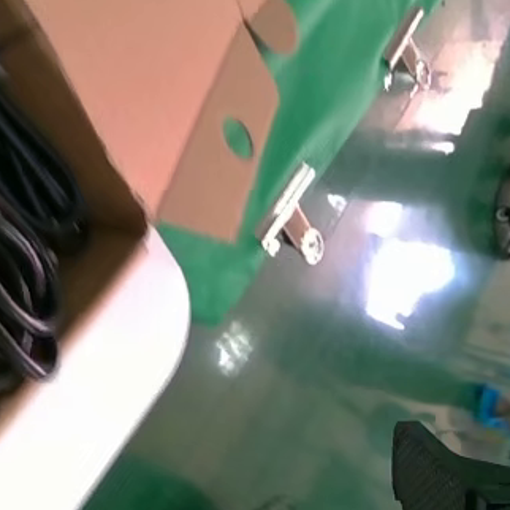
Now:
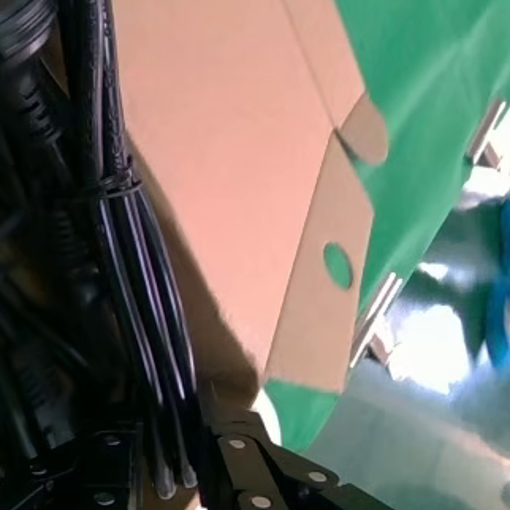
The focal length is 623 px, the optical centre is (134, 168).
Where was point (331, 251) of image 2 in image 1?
[232, 124]
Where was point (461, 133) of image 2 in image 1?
[378, 36]
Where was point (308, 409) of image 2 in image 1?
[219, 279]
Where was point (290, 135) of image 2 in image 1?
[193, 15]
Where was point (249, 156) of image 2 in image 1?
[146, 24]
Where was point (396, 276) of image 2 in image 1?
[309, 167]
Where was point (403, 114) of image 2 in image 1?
[317, 13]
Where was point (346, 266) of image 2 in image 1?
[246, 140]
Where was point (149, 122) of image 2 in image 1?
out of view
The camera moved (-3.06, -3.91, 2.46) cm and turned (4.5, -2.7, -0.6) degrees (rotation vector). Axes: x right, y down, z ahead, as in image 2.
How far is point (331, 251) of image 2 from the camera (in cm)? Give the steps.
Match in image 1: (232, 124)
Lens distortion: small
Corrected for the turn = (232, 124) rotated by (-4.5, 2.7, 0.6) degrees = (262, 174)
Shift in y = 174 - 251 = -77 px
Pixels from centre = 174 - 168 = 6 px
Depth = (focal length * move down - pixels from centre * move ahead) / shift = (623 * (-3.91) - 6 * 2.46) / (-77) = (-2435.93 - 14.76) / (-77) = -2450.69 / (-77) = 31.8 cm
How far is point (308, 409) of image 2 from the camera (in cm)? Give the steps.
Match in image 1: (219, 279)
Lens distortion: small
Corrected for the turn = (219, 279) rotated by (-4.5, 2.7, 0.6) degrees = (249, 332)
Shift in y = 332 - 409 = -77 px
Pixels from centre = 332 - 168 = 164 px
Depth = (focal length * move down - pixels from centre * move ahead) / shift = (623 * (-3.91) - 164 * 2.46) / (-77) = (-2435.93 - 403.44) / (-77) = -2839.37 / (-77) = 36.9 cm
